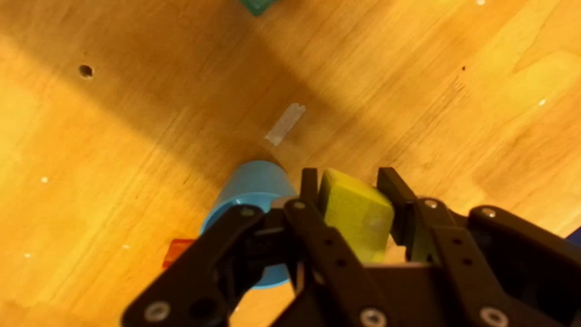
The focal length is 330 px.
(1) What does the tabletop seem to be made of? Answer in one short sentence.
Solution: It seems to be made of wood.
(2) Where along the depth axis is the point at (193, 230), counting from the camera, in inches?
Solution: Roughly 12.9 inches
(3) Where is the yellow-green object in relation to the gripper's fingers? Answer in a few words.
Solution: Between the gripper's fingers
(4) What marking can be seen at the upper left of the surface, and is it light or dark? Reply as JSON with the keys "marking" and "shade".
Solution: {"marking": "small round spot", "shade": "dark"}
(5) Is it the case that the point at (480, 125) lies farther from the camera than the yellow block at (358, 213)?
Solution: Yes
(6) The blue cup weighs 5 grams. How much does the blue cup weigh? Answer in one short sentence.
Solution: The blue cup weighs 5 grams.
